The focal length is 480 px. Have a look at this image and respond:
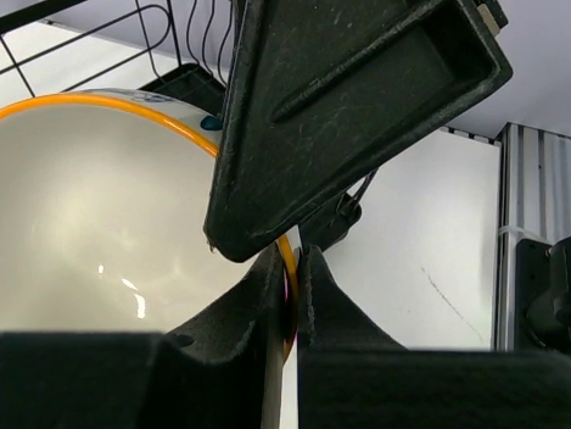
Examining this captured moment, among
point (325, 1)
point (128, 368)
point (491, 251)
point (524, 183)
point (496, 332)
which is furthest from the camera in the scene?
point (524, 183)

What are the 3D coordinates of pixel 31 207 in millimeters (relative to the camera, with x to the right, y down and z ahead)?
(-91, -3, 175)

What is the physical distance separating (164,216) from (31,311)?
5.9 cm

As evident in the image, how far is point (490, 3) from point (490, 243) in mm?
488

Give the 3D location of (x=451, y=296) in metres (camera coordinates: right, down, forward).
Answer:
(0.183, 0.090, 0.517)

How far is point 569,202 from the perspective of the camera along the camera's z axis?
587mm

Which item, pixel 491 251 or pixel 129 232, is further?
pixel 491 251

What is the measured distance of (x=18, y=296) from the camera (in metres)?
0.180

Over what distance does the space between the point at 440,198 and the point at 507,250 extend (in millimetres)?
99

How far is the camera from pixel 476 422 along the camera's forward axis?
30 mm

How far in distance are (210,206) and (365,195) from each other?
474mm

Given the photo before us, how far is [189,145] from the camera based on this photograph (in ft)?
0.519

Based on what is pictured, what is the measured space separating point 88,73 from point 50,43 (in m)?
0.084

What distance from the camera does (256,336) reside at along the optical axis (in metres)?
0.078

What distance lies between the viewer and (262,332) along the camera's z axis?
0.271 ft

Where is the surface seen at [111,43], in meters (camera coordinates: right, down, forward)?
(-0.241, -0.238, 0.668)

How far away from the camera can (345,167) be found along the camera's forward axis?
112 millimetres

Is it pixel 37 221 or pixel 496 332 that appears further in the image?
pixel 496 332

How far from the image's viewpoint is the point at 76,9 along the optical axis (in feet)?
2.226

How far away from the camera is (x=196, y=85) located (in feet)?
1.947

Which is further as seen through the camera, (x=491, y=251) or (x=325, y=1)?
(x=491, y=251)

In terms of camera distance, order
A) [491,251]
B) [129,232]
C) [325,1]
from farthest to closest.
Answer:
[491,251]
[129,232]
[325,1]
